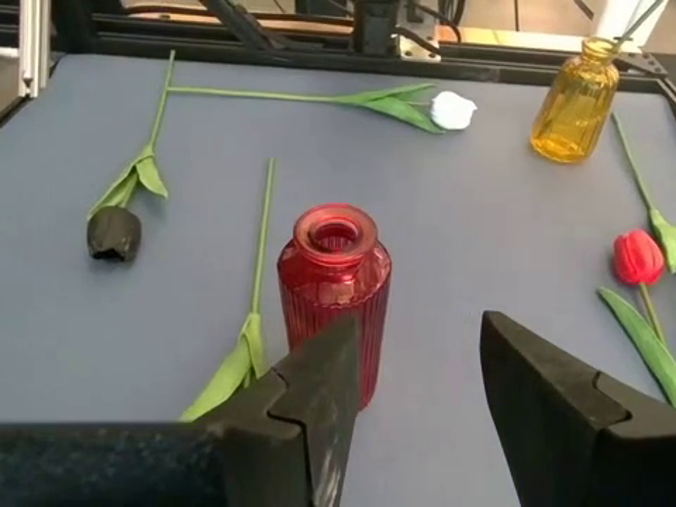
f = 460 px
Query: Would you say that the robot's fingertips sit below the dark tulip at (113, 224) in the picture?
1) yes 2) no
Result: 1
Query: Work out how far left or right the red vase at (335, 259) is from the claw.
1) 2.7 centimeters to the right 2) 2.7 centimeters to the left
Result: 2
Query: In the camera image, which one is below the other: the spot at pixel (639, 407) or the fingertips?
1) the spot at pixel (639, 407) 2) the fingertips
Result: 1
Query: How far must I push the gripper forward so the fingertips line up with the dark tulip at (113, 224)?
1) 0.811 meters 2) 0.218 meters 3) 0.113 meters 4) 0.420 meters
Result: 2
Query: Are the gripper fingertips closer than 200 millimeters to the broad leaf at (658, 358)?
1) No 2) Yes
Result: 1
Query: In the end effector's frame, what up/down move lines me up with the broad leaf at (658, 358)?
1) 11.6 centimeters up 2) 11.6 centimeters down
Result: 2
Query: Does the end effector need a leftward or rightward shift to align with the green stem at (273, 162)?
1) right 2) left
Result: 2
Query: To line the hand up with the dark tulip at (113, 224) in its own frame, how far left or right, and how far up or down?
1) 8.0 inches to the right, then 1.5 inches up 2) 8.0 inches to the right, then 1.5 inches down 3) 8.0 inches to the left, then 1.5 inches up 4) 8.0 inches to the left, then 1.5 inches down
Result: 4
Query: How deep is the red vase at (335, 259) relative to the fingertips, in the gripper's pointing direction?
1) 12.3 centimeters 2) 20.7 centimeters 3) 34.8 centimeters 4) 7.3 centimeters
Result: 4
